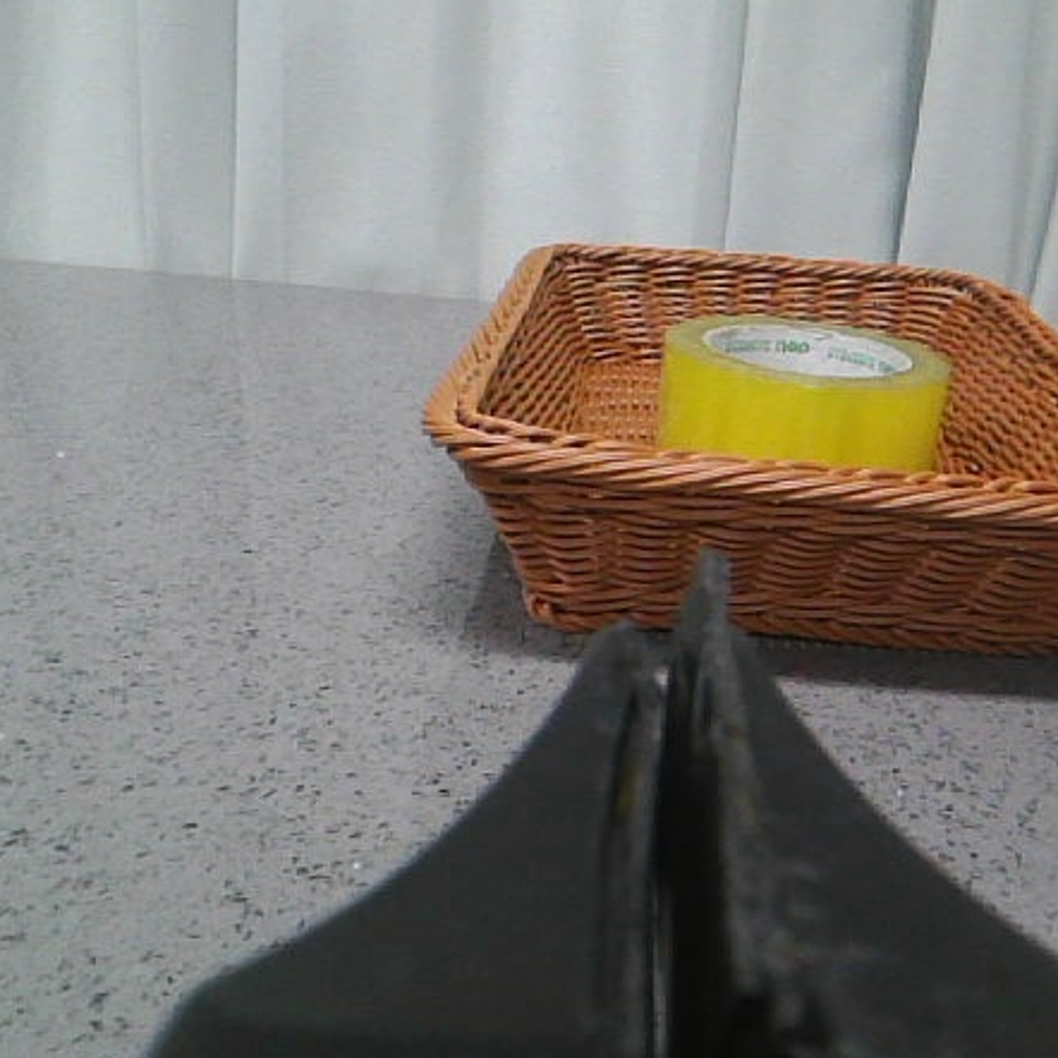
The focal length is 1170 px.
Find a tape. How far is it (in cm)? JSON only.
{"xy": [757, 384], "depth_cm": 40.9}
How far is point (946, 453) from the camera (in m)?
0.526
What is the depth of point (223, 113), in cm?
73.8
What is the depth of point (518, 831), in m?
0.076
